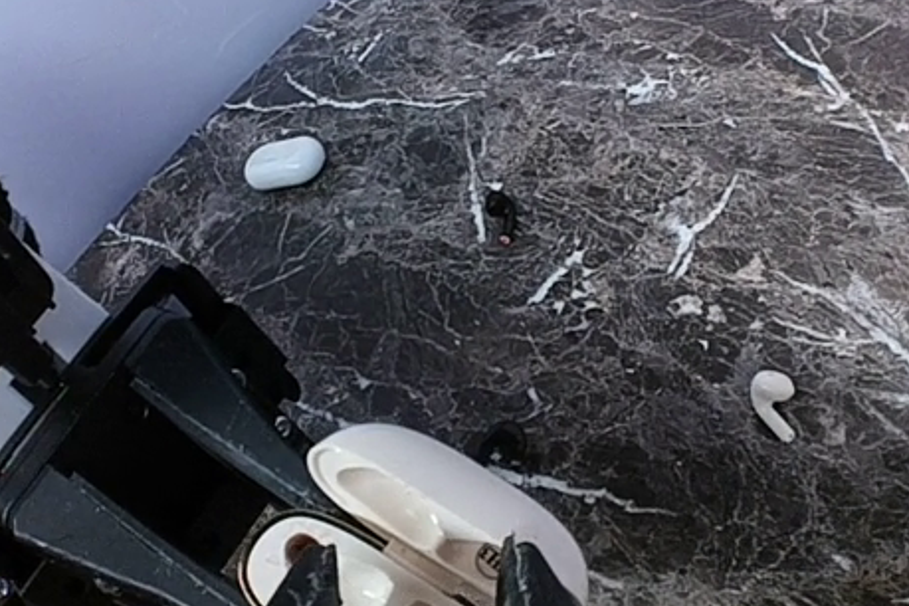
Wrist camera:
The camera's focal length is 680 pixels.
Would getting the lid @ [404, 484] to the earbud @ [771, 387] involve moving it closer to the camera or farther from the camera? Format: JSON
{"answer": "farther"}
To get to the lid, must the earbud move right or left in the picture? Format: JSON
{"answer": "left"}
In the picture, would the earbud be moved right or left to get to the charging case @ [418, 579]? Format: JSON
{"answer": "left"}
